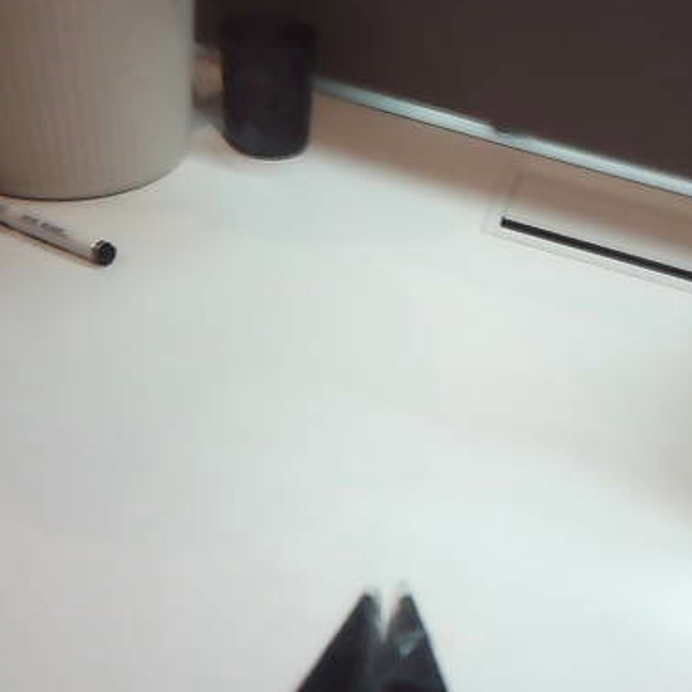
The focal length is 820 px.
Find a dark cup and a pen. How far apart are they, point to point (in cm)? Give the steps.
Dark cup: pixel (266, 85), depth: about 68.4 cm
Pen: pixel (24, 220), depth: about 57.8 cm
Offset across the image: about 18.7 cm
Depth offset = 68.4 - 57.8 = 10.6 cm
Straight-line distance = sqrt(offset across the image^2 + depth offset^2) = sqrt(18.7^2 + 10.6^2) = 21.5 cm
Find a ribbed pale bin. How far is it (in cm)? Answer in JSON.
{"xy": [43, 41], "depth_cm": 53.1}
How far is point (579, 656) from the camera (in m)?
0.410
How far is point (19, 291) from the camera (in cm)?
54.0
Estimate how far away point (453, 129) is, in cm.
81.9
